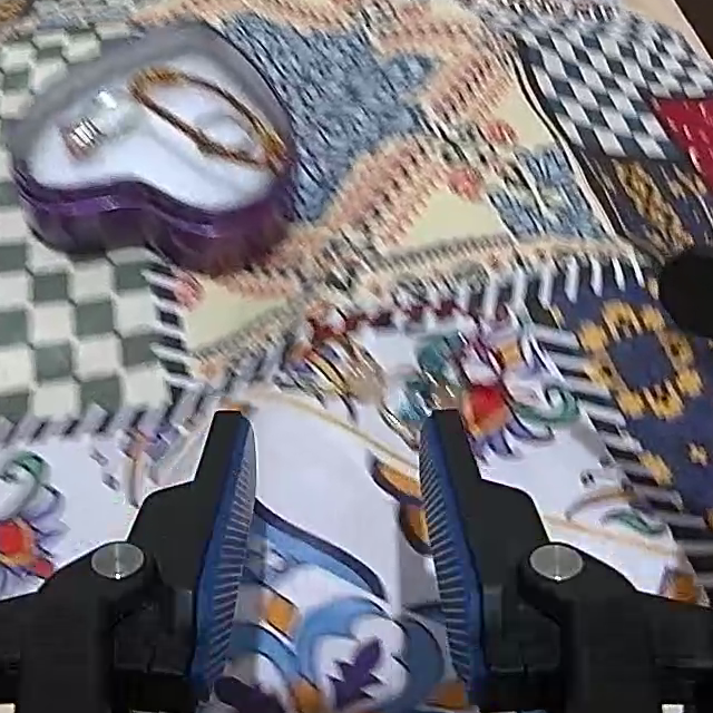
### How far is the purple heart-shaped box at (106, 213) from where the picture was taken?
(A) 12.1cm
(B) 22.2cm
(B)

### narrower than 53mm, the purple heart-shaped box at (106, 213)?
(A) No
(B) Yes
(A)

